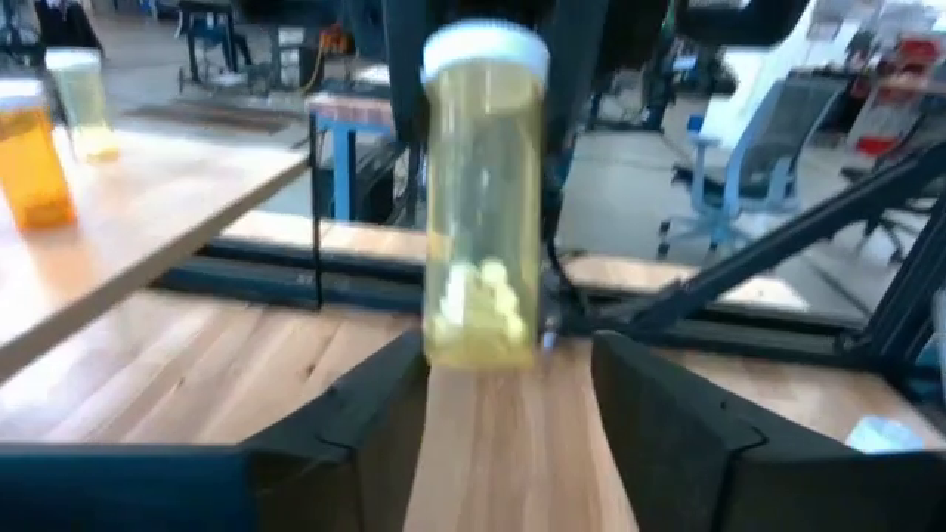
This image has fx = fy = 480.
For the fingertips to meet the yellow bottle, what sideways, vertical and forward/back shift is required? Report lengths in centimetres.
Left 0.9 cm / up 3.4 cm / back 0.4 cm.
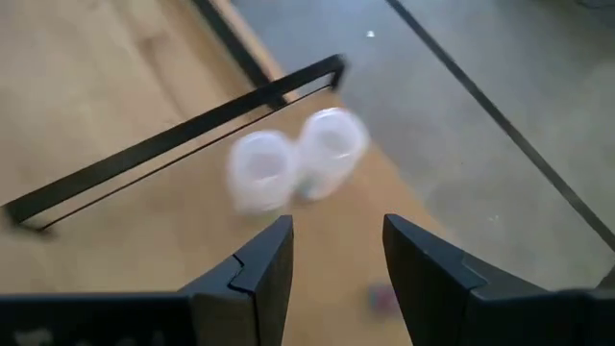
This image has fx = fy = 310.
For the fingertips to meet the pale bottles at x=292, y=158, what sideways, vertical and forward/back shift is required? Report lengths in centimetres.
Left 2.0 cm / up 1.1 cm / forward 4.3 cm.
